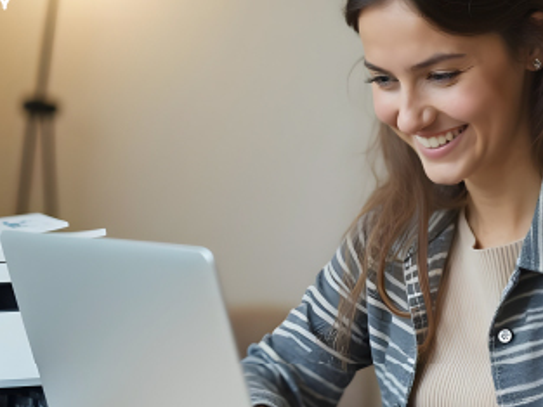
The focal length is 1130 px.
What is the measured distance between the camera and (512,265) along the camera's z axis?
141 cm

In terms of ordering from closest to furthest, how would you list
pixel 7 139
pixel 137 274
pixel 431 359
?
1. pixel 137 274
2. pixel 431 359
3. pixel 7 139

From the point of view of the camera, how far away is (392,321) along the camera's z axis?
57.8 inches

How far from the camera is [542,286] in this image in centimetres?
131

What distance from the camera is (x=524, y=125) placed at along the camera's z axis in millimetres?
1416

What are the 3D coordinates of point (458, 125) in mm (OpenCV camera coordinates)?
(223, -93, 1337)

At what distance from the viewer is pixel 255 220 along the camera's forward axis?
123 inches

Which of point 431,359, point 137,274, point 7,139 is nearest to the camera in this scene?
point 137,274

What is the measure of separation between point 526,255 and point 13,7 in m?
1.86

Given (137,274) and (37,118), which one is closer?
(137,274)

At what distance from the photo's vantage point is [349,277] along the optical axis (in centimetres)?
151

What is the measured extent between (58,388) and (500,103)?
0.62 meters

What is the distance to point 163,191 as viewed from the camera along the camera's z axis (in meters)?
3.00

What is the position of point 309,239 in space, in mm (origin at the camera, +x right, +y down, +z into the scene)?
(107, 102, 3164)

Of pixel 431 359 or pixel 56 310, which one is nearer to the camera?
pixel 56 310

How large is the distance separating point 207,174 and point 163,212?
0.16 m

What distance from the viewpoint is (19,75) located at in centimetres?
284

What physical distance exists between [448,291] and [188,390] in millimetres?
605

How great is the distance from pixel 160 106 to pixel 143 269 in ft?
6.88

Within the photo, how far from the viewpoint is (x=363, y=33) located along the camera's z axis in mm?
1366

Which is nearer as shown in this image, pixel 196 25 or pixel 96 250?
pixel 96 250

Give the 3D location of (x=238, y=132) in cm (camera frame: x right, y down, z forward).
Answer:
(-9, -19, 307)

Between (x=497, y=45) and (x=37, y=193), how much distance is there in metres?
1.77
